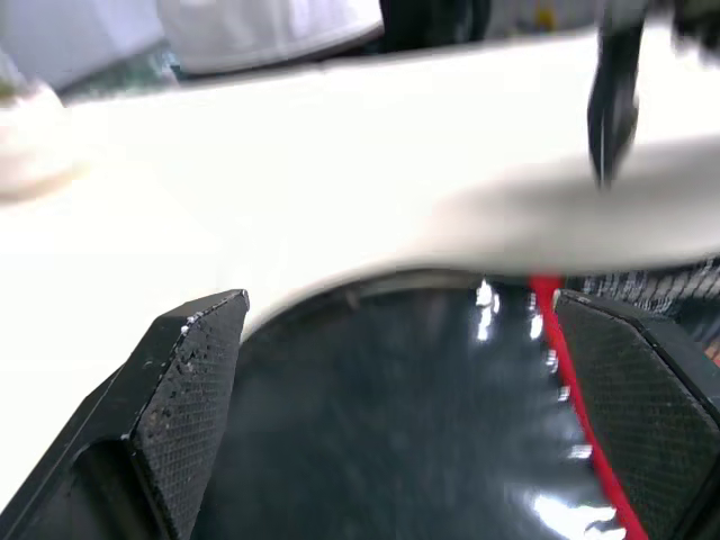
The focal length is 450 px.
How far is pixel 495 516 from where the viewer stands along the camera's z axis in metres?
0.141

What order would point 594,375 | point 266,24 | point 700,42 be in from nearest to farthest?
point 594,375
point 700,42
point 266,24

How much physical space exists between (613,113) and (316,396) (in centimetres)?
18.1

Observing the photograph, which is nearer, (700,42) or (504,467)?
(504,467)

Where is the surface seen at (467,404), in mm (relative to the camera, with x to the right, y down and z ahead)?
(41, 50, 170)

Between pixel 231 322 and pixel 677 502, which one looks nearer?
pixel 677 502

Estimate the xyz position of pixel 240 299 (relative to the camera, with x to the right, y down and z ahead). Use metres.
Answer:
(-0.026, 0.006, 0.097)

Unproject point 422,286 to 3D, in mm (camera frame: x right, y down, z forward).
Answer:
(32, 6, 228)

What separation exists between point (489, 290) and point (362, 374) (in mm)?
74

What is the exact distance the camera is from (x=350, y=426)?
0.171m

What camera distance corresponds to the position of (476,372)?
0.589 feet

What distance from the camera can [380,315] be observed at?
0.208 meters

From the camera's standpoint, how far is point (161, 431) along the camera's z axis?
0.203 ft

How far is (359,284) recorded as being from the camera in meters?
0.235

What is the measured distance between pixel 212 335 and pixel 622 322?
0.238 feet

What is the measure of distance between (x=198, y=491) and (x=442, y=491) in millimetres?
102

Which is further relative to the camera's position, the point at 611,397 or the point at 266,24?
the point at 266,24

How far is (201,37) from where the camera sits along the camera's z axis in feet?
2.426

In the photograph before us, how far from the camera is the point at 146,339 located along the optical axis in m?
0.070

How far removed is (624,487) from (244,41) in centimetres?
82.1

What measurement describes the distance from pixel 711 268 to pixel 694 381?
0.606 ft

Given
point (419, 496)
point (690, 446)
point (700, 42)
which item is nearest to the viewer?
point (690, 446)

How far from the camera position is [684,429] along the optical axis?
0.199 feet
